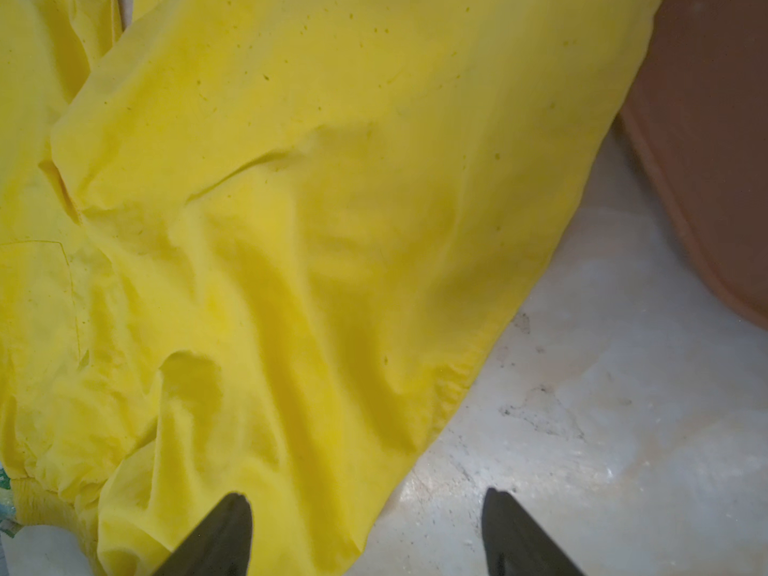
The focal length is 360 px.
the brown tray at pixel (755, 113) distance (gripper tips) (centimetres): 14.3
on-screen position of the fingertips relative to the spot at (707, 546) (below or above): above
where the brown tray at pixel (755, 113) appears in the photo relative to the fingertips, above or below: above
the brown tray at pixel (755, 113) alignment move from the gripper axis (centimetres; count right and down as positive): [10.6, -8.3]
